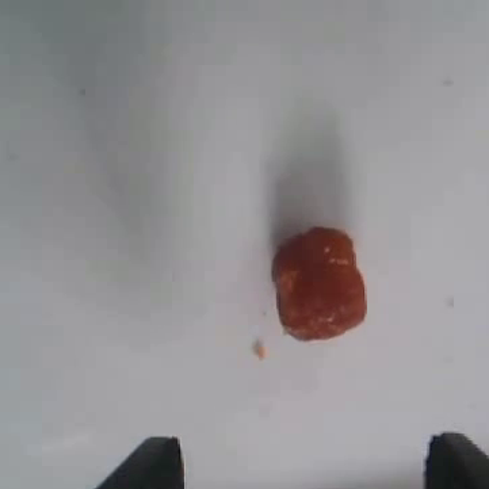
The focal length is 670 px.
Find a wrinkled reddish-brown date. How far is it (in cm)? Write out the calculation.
Position in the image: (316, 274)
Endpoints: (310, 231), (327, 338)
Size in the image = √((327 - 310)² + (338 - 231)²) = 108 px
True size ≈ 2.3 cm
Distance from the camera = focal length × true size / size in the image = 670 × 2.3 / 108 = 14.3 cm
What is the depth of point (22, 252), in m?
0.139
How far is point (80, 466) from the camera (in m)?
0.149
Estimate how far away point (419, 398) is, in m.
0.171
